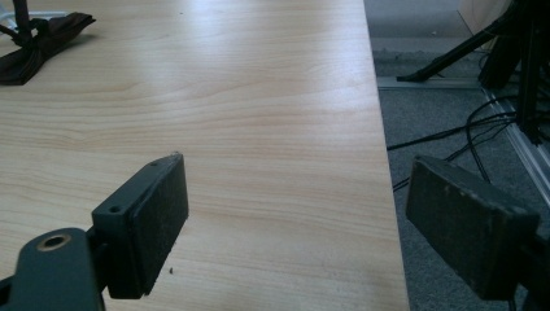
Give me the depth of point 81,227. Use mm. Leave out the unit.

150

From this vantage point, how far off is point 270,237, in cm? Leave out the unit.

13.8

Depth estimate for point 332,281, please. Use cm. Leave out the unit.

12.1

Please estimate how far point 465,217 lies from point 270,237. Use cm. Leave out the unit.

8.7

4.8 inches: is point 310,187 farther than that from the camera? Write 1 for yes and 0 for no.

1

